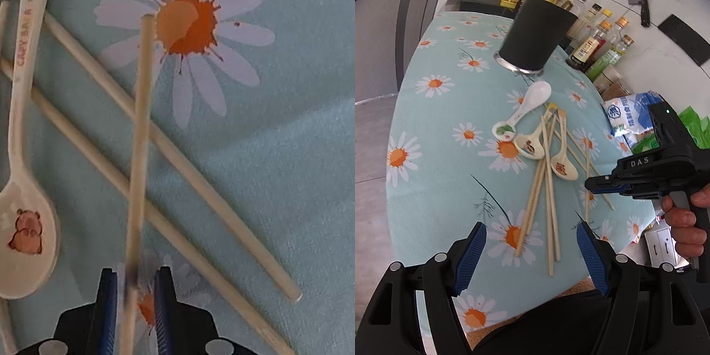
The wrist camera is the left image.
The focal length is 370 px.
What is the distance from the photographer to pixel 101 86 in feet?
0.430

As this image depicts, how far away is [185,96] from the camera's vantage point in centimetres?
12.3

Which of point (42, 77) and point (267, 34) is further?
point (42, 77)

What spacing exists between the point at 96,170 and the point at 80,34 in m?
0.054

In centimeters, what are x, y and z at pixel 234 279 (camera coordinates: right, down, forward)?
(2.0, 3.5, 12.1)

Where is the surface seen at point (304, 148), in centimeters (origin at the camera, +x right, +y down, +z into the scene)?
(4.1, -1.0, 11.3)

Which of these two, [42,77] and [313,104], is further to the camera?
[42,77]

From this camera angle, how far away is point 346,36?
0.350 ft

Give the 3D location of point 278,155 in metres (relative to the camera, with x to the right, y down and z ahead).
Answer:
(0.033, -0.007, 0.116)

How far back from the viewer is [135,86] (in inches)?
5.02

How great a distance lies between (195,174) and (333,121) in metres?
0.049

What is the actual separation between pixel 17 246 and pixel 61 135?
0.166ft

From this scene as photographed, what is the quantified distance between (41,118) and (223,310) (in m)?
0.102

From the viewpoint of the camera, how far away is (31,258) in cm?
13.7

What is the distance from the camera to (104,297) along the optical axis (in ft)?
0.324

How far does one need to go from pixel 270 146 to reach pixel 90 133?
0.065 m

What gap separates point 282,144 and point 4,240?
11.7cm

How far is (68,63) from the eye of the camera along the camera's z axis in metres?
0.134

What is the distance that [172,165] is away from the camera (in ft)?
0.410

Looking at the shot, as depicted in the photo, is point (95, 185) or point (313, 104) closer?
point (313, 104)

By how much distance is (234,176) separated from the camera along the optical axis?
12.0 centimetres
